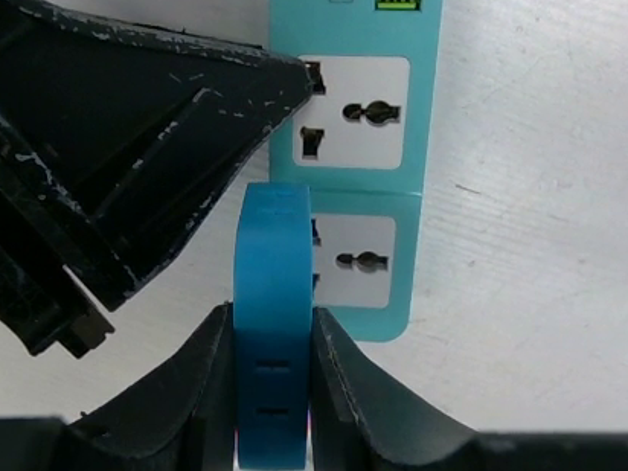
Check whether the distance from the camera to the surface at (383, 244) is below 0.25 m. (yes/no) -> Yes
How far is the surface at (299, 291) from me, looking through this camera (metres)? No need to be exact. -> 0.13 m
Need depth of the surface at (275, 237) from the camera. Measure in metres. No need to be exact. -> 0.13 m
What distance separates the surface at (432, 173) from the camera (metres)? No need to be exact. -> 0.22 m
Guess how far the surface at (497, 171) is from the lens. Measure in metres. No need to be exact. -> 0.22 m
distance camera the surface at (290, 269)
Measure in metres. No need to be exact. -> 0.13 m
